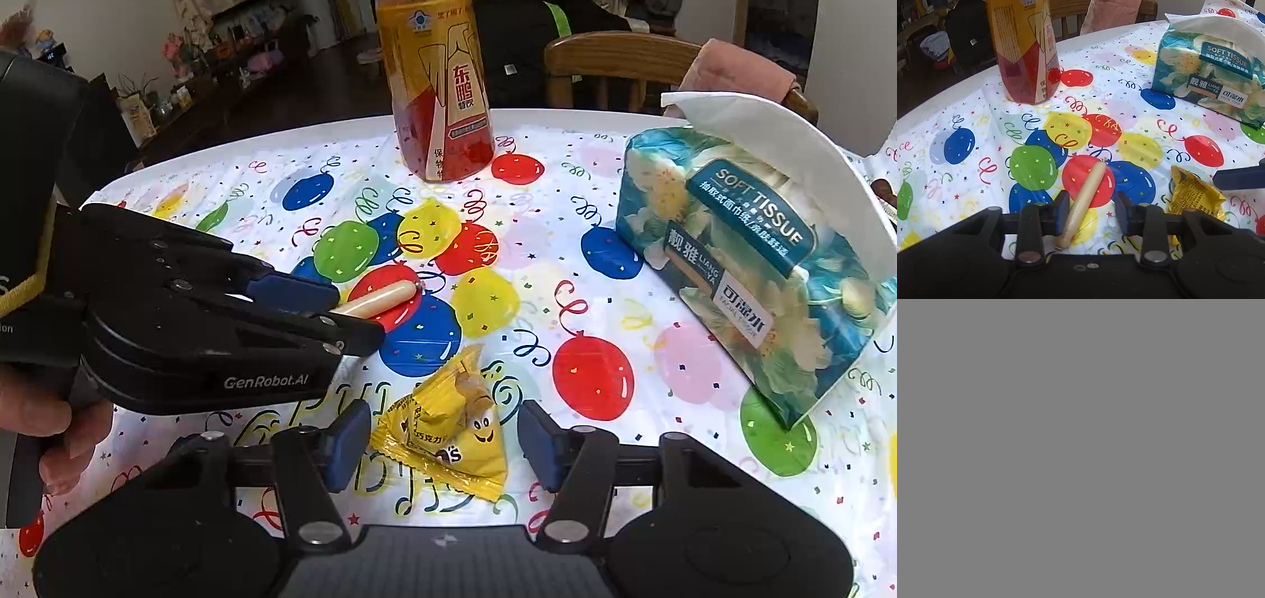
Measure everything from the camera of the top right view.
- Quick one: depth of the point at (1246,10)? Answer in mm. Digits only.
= 322
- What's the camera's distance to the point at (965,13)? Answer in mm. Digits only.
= 1124
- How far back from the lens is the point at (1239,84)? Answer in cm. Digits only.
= 17.9
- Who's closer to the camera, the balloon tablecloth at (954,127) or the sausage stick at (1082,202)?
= sausage stick
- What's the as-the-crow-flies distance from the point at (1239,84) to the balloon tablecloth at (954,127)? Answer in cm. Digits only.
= 33.6
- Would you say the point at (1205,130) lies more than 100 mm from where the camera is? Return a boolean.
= True
